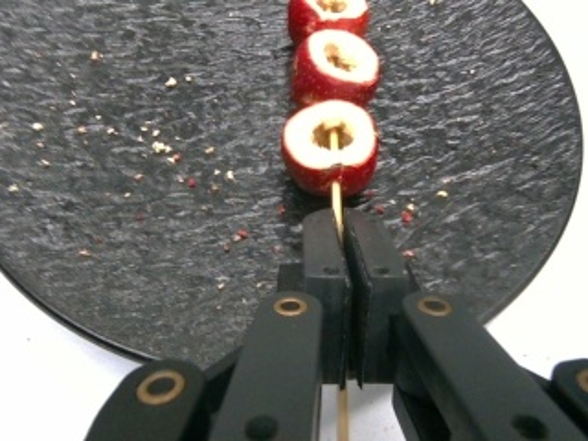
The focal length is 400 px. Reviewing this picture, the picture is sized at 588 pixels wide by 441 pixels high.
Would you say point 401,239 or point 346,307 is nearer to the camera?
point 346,307

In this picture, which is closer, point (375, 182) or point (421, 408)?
point (421, 408)

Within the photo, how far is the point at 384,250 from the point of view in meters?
0.09

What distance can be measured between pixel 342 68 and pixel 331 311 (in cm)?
7.7

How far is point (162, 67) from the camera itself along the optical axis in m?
0.15

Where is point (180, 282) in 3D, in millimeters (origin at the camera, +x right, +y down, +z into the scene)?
(-31, 17, 108)

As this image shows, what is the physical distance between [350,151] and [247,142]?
49 mm

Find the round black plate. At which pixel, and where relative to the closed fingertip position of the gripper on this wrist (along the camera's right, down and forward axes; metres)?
[92,184], offset (-0.072, -0.018, 0.008)

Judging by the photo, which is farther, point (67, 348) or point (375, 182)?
point (375, 182)

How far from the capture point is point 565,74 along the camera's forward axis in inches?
5.66

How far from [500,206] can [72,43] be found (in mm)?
157

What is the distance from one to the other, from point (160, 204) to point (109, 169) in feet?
0.07

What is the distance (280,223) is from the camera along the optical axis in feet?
0.41

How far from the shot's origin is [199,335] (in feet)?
0.32

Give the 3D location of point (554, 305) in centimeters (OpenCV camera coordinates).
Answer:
(8.6, 2.8, 13.0)

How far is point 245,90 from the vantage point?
0.15 metres

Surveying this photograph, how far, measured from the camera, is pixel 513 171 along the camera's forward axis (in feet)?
0.43

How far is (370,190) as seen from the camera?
133 millimetres
